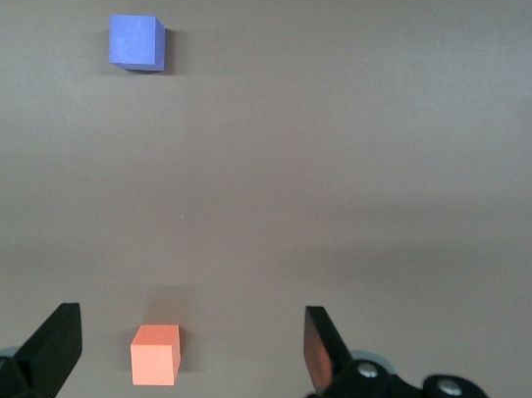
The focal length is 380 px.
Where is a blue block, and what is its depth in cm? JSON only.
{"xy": [136, 35], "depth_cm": 48.3}
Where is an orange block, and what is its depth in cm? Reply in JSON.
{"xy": [154, 347], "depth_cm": 54.3}
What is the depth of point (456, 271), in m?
0.57
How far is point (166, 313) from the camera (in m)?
0.60
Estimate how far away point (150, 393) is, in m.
0.62
